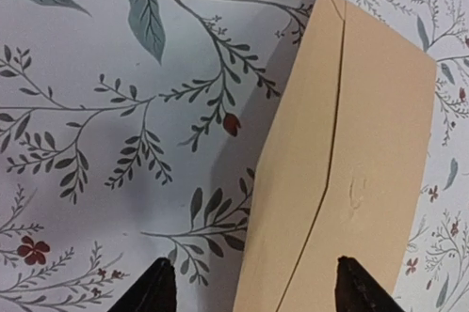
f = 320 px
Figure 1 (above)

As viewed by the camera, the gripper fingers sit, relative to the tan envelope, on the left.
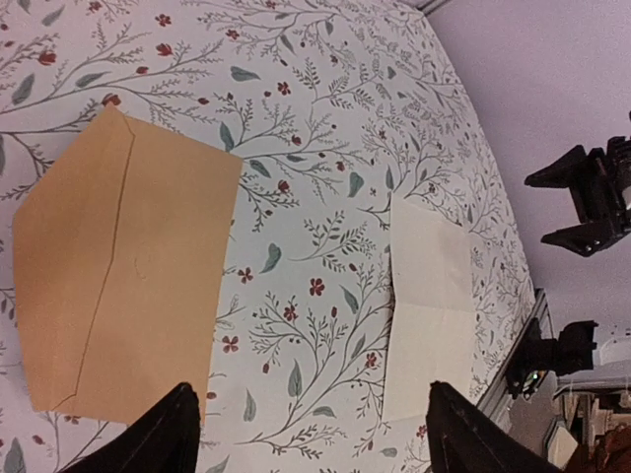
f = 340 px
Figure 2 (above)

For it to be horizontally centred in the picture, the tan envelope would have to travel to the right.
